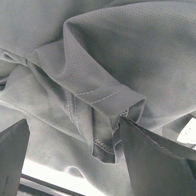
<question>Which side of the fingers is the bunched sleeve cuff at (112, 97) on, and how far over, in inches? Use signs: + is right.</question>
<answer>1.0</answer>
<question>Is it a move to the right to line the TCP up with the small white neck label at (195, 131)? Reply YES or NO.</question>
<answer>YES</answer>
